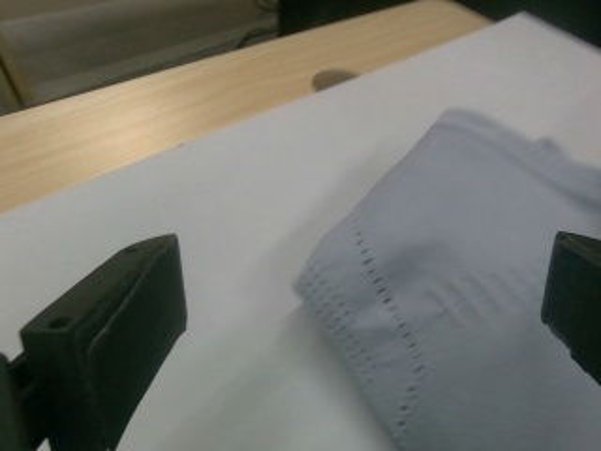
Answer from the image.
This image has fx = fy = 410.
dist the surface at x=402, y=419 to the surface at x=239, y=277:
8.5 centimeters.
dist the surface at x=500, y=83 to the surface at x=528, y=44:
8.3 centimeters.
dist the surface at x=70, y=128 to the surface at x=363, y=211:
20.0 centimeters.
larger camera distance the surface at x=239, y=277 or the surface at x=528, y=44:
The surface at x=528, y=44.
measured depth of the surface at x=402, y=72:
29.2 centimeters.
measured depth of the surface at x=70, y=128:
25.5 centimeters.
